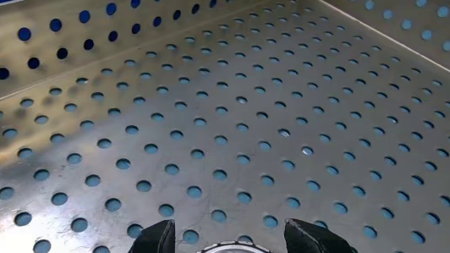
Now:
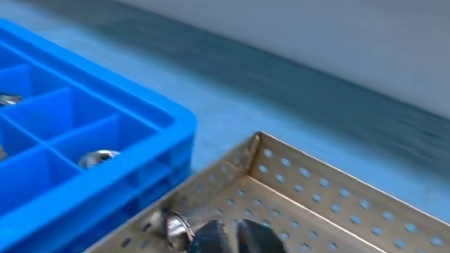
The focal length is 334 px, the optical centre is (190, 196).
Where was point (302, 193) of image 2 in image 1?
[356, 2]
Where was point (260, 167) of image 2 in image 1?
out of view
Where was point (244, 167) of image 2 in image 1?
out of view
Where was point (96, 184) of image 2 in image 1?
out of view
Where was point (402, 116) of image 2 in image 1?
out of view
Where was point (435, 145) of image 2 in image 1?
out of view
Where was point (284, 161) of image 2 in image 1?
out of view
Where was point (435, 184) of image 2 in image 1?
out of view
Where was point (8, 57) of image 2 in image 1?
out of view
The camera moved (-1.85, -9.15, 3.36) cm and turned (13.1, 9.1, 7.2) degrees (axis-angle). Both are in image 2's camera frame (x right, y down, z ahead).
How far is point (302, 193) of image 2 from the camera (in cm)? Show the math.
Same point in image 1: (356, 2)
Lens distortion: small
With the camera's turn undone = (356, 2) rotated by (-13.1, -9.1, -7.2) degrees = (265, 88)
Parallax in y = 88 - 193 = -105 px
Pixels from centre = 88 - 196 = -108 px
Depth = (focal length * move down - pixels from centre * move ahead) / parallax = (334 * (-9.15) - (-108) * 3.36) / (-105) = (-3056.1 - (-362.88)) / (-105) = -2693.22 / (-105) = 25.6 cm
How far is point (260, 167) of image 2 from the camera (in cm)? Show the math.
Same point in image 1: out of view, so can't triangulate
Estimated depth ~ 25.9 cm
